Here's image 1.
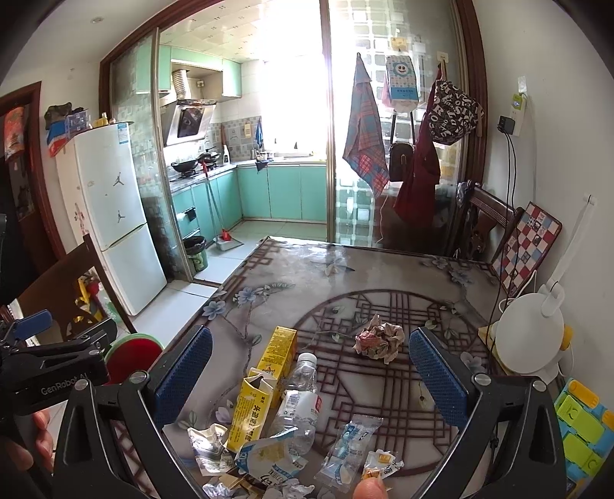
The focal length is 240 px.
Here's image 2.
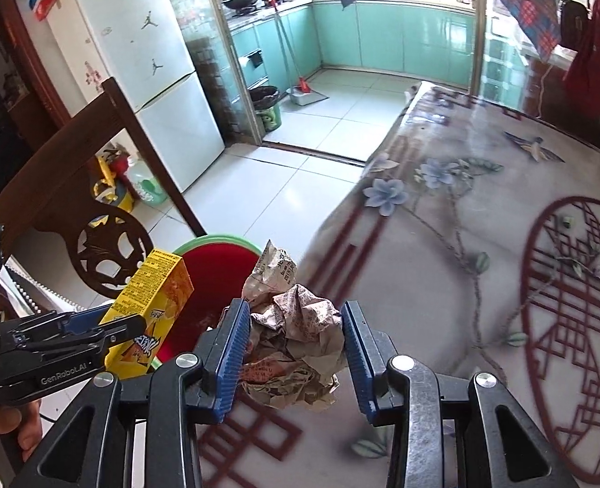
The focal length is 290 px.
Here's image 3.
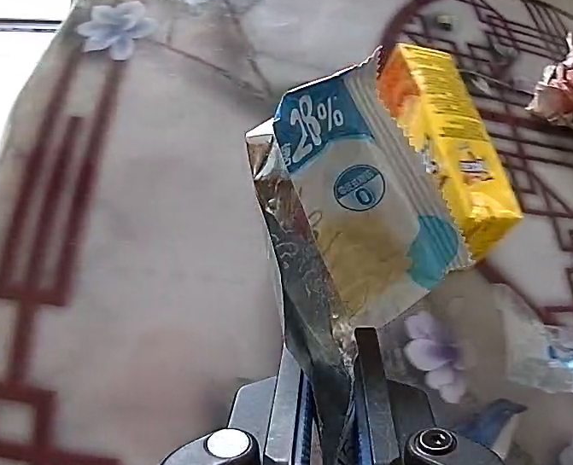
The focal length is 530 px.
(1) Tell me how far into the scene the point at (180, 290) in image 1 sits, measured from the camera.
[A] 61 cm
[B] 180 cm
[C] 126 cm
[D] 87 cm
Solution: [B]
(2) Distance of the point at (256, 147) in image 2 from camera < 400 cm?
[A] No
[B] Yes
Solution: [B]
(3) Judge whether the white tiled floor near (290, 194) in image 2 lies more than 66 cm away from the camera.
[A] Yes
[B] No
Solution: [A]
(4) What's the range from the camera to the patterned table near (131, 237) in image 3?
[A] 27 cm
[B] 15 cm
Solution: [A]
